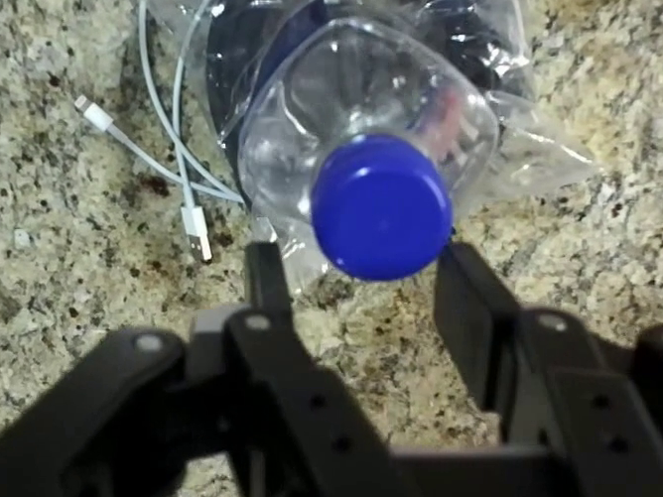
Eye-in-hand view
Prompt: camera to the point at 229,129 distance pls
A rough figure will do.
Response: 12 in.

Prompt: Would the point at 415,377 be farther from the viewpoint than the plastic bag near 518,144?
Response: Yep.

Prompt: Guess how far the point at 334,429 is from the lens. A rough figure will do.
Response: 4 in.

